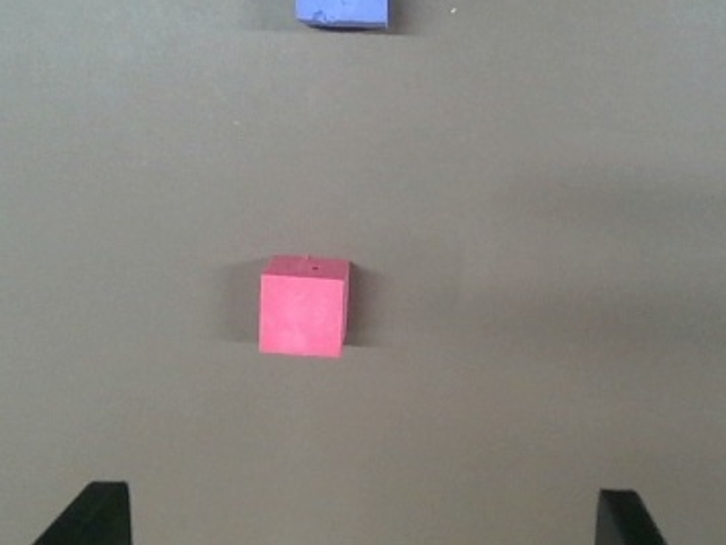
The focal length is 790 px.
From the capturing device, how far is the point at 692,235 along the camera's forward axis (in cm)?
61.0

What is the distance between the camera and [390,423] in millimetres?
659

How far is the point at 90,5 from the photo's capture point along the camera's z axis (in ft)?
1.932

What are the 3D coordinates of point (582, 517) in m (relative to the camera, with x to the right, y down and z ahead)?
(0.188, 0.209, 0.672)

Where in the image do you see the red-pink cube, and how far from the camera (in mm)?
(306,305), 578 mm

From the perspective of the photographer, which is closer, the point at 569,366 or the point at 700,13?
the point at 700,13

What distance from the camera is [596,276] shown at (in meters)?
0.622

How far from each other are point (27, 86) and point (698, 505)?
2.100 feet

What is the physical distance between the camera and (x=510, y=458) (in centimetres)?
66.2

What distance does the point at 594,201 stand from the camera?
607 millimetres

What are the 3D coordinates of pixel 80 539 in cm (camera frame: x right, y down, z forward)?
(-4.6, 4.4, 13.4)

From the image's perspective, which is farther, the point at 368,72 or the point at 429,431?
the point at 429,431

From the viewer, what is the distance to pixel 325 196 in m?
0.616

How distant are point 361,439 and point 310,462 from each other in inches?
1.85

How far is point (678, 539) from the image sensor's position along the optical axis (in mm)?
674

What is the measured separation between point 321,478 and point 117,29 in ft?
1.285

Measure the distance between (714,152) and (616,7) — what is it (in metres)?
0.136

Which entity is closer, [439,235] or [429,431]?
[439,235]
